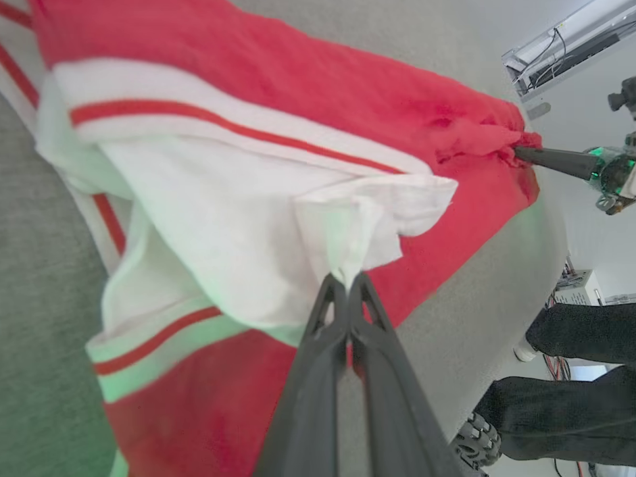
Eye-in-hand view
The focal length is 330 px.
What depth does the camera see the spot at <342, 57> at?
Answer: 185 millimetres
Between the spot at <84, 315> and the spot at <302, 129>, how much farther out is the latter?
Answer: 44 millimetres
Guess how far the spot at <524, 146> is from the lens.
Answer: 358 millimetres
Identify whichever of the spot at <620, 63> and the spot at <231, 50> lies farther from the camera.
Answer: the spot at <620, 63>
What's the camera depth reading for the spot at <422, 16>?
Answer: 314 millimetres
